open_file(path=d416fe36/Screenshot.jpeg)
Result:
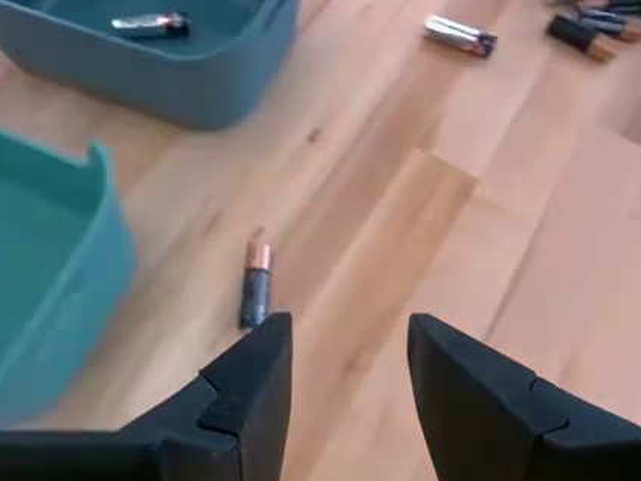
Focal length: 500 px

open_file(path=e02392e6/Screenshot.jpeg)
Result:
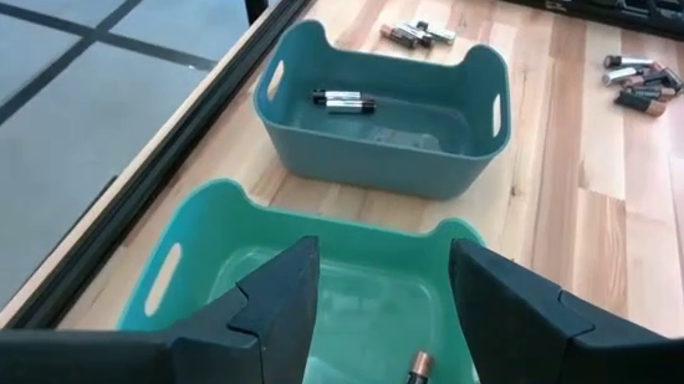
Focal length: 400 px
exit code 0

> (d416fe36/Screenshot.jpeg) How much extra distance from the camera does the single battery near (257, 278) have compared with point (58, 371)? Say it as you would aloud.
four centimetres
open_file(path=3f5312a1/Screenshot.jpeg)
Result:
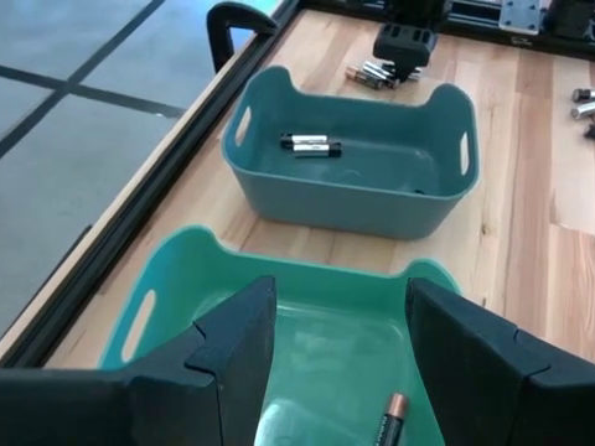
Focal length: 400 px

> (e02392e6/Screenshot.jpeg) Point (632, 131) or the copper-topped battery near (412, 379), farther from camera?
point (632, 131)
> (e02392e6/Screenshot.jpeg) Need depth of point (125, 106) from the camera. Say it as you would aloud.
one hundred sixty centimetres
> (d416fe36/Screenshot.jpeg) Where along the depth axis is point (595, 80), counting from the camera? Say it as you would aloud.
thirty-four centimetres
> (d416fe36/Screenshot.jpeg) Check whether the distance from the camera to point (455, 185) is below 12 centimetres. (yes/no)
no
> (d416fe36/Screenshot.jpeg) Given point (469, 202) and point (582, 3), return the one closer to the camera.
point (469, 202)
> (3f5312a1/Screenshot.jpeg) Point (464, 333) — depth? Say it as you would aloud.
seven centimetres
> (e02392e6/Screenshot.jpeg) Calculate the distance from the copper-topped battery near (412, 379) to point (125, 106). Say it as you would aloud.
one hundred sixty-six centimetres
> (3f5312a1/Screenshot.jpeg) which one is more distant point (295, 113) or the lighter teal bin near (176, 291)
point (295, 113)
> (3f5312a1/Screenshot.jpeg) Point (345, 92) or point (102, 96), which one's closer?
point (345, 92)
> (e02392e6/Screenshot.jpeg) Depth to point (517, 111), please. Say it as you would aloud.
forty-three centimetres
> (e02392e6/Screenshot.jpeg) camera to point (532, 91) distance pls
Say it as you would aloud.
forty-five centimetres
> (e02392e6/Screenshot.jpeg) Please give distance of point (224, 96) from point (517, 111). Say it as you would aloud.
thirty-one centimetres
